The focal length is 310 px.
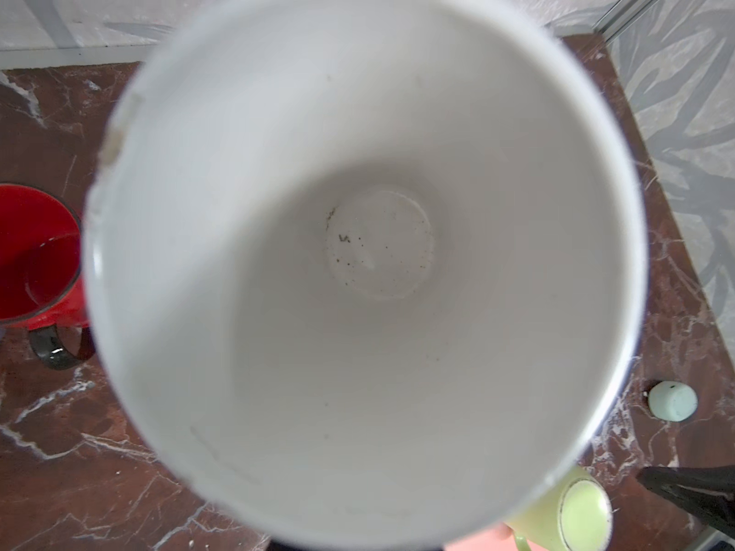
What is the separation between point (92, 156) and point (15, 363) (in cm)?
18.2

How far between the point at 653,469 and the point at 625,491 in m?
0.27

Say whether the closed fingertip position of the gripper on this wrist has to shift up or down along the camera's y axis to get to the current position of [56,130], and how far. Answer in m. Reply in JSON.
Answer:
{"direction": "up", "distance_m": 0.180}

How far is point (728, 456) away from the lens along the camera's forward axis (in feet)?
1.50

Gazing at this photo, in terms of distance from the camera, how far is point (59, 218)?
232 millimetres

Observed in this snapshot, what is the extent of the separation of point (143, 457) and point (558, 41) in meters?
0.75

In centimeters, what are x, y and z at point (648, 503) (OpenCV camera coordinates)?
(36.7, 27.7, 40.5)

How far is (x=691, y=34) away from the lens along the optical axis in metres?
0.48

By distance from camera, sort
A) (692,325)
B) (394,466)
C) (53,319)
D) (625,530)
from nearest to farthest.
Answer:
(394,466)
(53,319)
(625,530)
(692,325)

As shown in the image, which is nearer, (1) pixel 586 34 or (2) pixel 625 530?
(2) pixel 625 530

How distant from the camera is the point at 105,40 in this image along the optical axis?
328mm

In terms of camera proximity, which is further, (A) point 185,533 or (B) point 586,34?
(B) point 586,34

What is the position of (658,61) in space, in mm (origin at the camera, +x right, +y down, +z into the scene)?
(495, -341, 527)

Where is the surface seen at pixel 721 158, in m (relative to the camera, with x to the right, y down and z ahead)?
(0.556, -0.172, 0.488)

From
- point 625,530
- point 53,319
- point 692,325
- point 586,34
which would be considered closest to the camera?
point 53,319

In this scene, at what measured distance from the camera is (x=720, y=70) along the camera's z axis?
46.6 centimetres

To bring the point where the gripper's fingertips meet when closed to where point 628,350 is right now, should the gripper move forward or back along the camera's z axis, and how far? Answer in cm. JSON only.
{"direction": "back", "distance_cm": 4.4}

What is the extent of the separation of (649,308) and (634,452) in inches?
7.59

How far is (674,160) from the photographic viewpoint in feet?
1.78

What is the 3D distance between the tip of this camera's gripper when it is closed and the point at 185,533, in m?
0.28

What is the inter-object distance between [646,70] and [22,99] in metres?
0.87

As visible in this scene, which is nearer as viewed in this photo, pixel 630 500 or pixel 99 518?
pixel 99 518

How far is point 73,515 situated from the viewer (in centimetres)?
25.0

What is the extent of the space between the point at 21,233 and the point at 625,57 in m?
0.88

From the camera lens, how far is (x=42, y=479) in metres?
0.25

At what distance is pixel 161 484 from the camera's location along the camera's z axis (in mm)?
269

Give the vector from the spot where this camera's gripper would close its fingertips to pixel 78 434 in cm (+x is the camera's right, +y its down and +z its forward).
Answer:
(-24.2, 7.5, 16.5)
